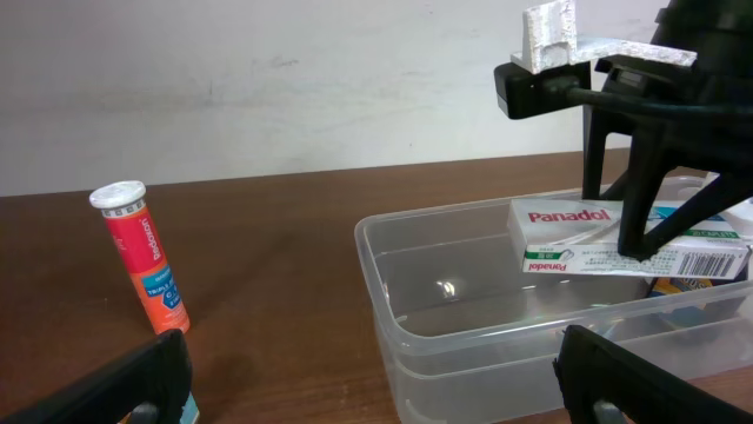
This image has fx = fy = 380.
if the hand moves 40 centimeters straight ahead, does it still fall short of the small bottle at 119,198
(A) No
(B) Yes
-> (A) No
What is the projected distance from the fingertips to the box at 472,317 along the approach direction?
(A) 67.1 centimeters
(B) 35.8 centimeters
(C) 19.1 centimeters
-> (C) 19.1 centimeters
Checking alignment with the box at 472,317: does the arm go left or right?
(A) left
(B) right
-> (B) right
Is the small bottle left or right of the gripper, and by how much?
(A) left by 17.5 centimeters
(B) right by 17.5 centimeters
-> (A) left by 17.5 centimeters
